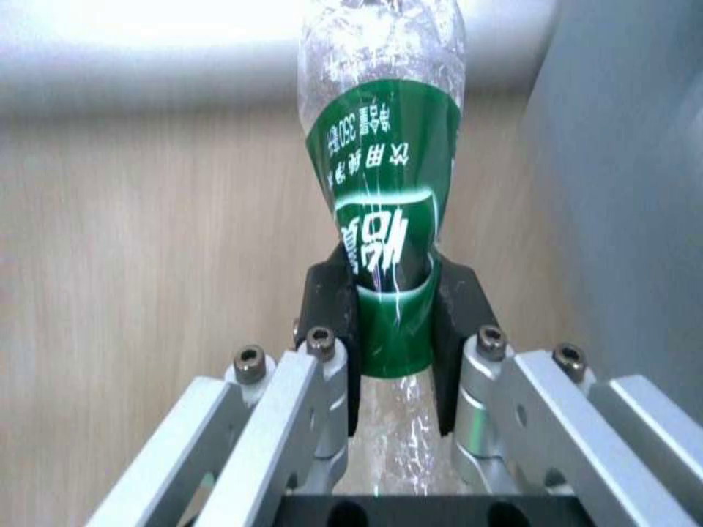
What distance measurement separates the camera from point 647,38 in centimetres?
23.3

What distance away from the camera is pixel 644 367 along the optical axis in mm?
230

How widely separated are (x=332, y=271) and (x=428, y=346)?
1.34 inches

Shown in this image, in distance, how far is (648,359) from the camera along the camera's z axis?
22.5cm

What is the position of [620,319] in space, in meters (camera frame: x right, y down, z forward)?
(0.194, 0.029, 0.255)

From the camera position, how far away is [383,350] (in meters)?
0.105

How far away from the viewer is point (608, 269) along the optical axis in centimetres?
26.9

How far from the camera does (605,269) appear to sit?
27.2 centimetres

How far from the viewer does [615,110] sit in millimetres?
261

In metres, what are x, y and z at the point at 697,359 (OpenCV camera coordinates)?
(0.182, 0.037, 0.187)

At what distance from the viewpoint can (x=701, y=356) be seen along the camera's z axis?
18.5cm
